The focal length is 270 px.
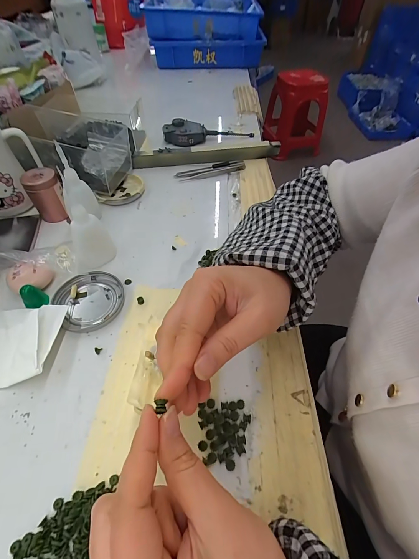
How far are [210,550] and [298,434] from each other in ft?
0.462

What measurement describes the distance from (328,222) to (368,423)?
19.8 cm

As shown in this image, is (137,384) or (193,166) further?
(193,166)

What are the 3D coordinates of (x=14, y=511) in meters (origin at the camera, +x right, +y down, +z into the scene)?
(-0.146, 0.174, 0.200)

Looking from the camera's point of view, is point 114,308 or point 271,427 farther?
point 114,308

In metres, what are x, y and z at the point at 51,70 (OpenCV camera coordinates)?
(-0.317, -0.418, 0.538)

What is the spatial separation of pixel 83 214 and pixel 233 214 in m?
0.215

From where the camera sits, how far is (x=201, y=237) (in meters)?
0.385

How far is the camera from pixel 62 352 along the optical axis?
0.901 ft

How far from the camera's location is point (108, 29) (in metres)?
1.049

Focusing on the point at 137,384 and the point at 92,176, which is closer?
the point at 137,384

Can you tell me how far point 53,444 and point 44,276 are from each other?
17.7cm

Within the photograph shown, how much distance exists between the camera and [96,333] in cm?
29.1

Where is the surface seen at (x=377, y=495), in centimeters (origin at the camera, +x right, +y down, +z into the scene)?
(12.5, 16.1, 20.0)

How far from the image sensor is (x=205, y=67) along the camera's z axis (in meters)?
0.911

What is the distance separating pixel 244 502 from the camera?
0.670 ft

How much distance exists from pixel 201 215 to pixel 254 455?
317 mm

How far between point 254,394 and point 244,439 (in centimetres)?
4.0

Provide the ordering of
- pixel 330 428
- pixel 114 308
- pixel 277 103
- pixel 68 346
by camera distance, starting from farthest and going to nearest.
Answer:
pixel 277 103 → pixel 330 428 → pixel 114 308 → pixel 68 346

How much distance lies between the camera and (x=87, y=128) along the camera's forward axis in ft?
1.444

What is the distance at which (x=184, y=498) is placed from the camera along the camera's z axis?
0.421ft

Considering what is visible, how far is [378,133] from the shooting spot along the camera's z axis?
2246 mm

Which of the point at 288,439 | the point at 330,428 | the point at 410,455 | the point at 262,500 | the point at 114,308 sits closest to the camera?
the point at 410,455
